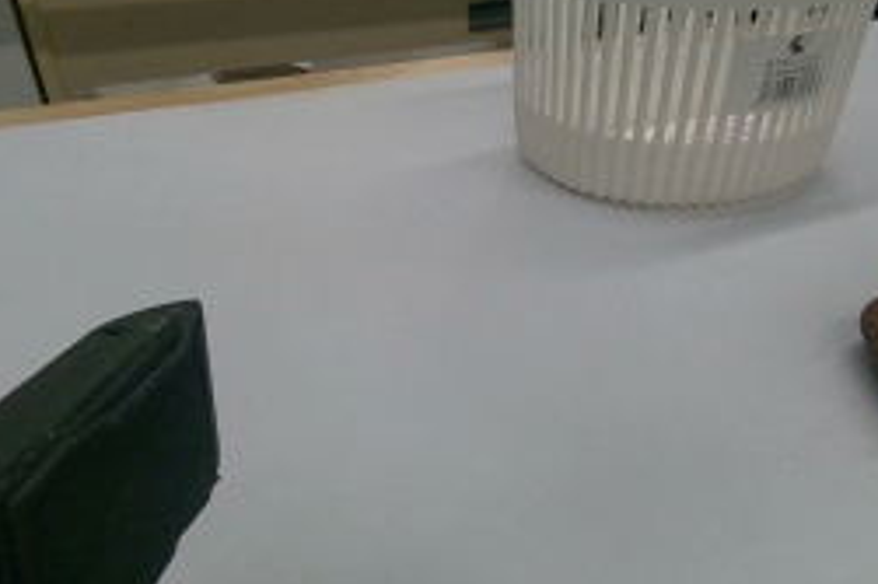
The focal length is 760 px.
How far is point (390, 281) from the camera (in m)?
0.265
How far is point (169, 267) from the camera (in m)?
0.269
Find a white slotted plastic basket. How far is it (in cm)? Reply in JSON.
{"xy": [697, 12], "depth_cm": 26.5}
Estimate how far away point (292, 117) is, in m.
0.398
